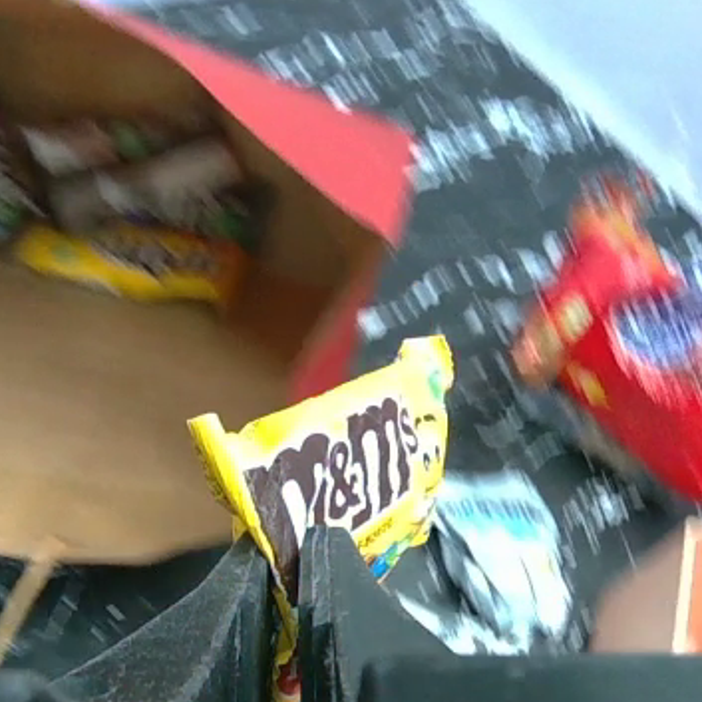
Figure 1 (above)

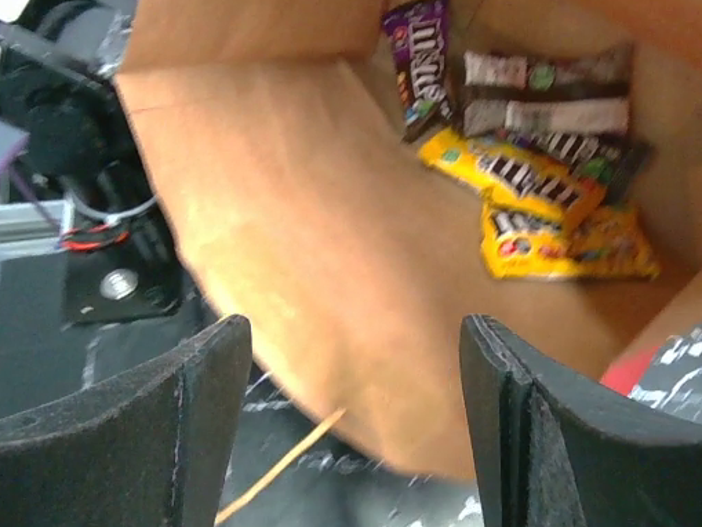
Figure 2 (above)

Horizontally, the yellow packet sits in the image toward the right.
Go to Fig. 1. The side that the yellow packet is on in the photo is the left.
